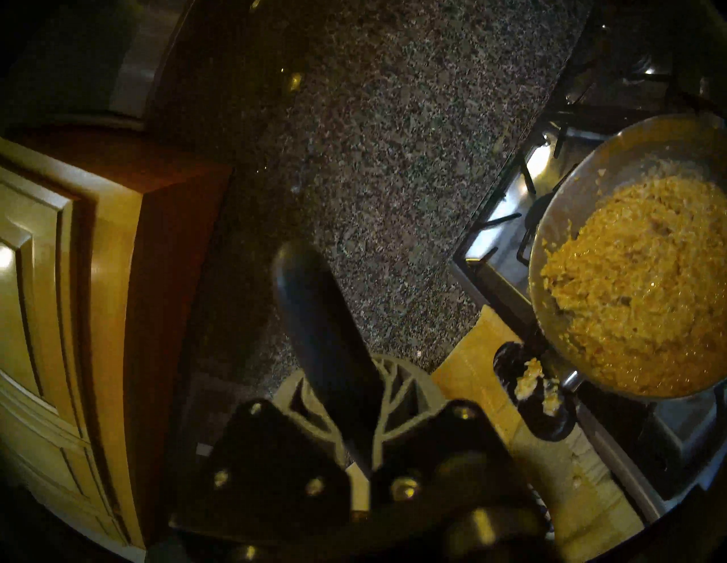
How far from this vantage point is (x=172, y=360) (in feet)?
1.858

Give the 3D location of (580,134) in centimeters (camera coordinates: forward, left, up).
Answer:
(33.9, -31.9, 20.9)

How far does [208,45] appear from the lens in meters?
0.368

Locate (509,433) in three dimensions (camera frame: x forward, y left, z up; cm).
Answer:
(31.0, -18.4, -18.9)

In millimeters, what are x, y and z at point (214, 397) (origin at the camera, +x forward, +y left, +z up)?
(703, 389, -318)

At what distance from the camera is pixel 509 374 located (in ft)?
0.657

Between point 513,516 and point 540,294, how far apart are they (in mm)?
215

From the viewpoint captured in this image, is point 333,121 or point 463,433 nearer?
point 463,433

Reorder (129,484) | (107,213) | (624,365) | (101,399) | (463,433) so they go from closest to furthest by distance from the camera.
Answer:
(463,433) → (624,365) → (107,213) → (101,399) → (129,484)

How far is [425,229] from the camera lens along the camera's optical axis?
0.562m

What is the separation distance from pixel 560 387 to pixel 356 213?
439mm

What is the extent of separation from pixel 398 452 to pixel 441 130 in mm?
537

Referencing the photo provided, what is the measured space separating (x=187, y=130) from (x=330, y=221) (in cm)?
29.5

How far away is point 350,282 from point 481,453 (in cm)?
53.9

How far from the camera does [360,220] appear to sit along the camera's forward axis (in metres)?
0.538

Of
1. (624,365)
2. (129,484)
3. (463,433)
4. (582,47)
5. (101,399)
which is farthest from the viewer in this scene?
(129,484)

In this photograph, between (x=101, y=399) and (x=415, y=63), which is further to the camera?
(x=415, y=63)

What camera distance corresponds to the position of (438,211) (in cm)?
54.8

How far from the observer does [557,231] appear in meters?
0.230

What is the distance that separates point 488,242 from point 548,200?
11.2cm

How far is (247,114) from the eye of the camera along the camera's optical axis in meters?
0.430

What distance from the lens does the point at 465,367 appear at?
0.415 metres

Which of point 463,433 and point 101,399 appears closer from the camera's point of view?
point 463,433
